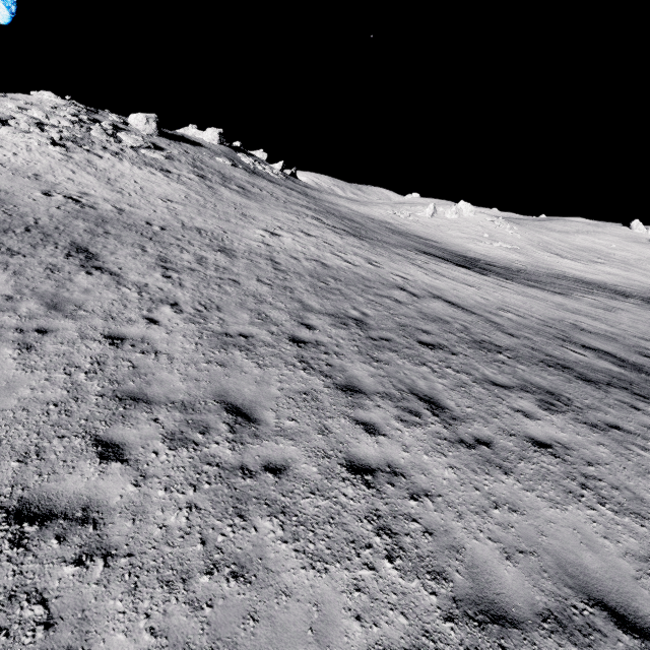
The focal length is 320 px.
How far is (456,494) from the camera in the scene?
5.04m

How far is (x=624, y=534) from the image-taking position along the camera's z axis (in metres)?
4.96

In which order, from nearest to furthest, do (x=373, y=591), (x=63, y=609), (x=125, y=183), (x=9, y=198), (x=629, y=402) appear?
(x=63, y=609)
(x=373, y=591)
(x=629, y=402)
(x=9, y=198)
(x=125, y=183)

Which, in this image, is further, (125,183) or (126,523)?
(125,183)

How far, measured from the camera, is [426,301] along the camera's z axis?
564 inches

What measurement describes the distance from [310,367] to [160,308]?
4.42m

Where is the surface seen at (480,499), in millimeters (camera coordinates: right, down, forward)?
(2421, 2705, 5047)

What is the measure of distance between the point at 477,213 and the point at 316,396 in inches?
2551

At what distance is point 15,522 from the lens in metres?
3.53

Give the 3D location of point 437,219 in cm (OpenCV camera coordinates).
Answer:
(1939, -1816, 5616)

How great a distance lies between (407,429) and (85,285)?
9157mm

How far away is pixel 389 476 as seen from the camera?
5.09 m

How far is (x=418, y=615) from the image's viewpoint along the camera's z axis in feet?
11.4

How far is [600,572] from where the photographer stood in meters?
4.32

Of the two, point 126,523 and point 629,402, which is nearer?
point 126,523

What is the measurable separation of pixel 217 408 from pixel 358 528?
3003 millimetres

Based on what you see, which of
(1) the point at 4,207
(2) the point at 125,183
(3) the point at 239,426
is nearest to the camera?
(3) the point at 239,426

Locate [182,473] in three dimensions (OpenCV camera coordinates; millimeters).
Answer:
(-1953, 2037, 4449)

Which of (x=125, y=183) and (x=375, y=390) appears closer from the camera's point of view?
(x=375, y=390)

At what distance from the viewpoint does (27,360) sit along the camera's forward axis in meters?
5.91

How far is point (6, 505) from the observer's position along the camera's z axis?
367cm

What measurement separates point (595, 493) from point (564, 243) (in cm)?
6739

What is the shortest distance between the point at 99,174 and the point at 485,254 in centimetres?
4194
